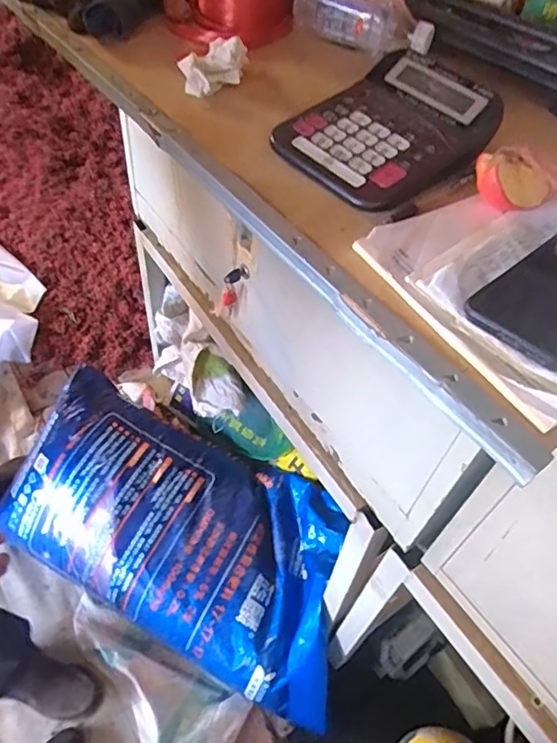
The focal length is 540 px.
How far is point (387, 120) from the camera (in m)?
0.459
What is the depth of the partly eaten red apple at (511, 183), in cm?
43.8
